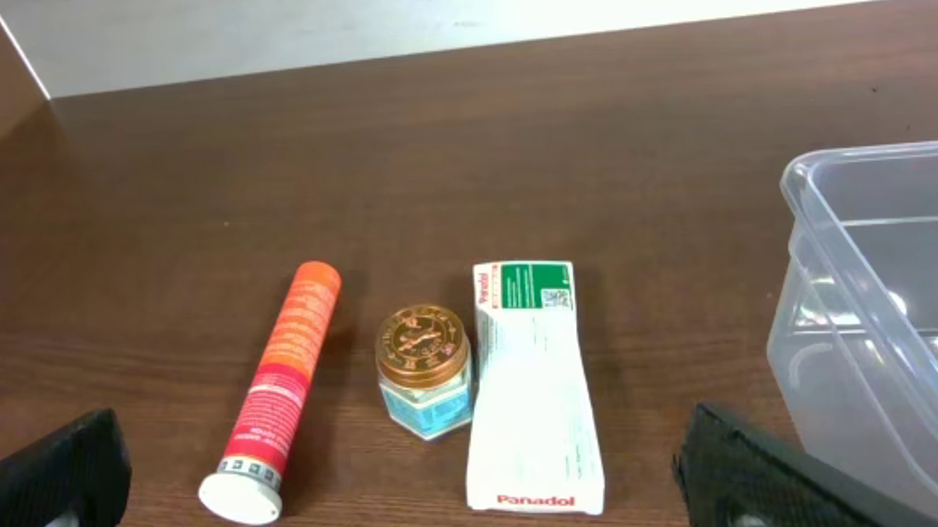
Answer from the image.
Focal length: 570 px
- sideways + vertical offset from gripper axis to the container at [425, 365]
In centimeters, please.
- Move 0.8 cm right and 8.0 cm down.
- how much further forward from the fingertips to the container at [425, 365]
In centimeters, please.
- 11.8 cm ahead.
